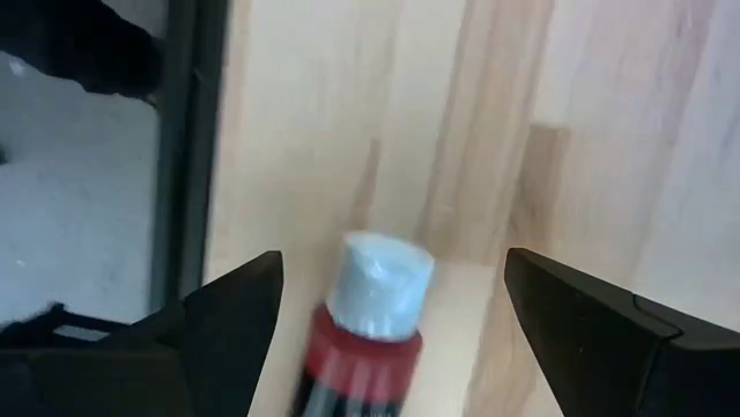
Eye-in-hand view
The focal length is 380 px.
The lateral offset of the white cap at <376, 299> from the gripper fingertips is 0.008 m to the left.
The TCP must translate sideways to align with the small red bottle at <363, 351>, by 0.012 m to the left.
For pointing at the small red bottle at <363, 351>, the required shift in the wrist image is down.
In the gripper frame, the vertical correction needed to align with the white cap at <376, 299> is 0.003 m down.
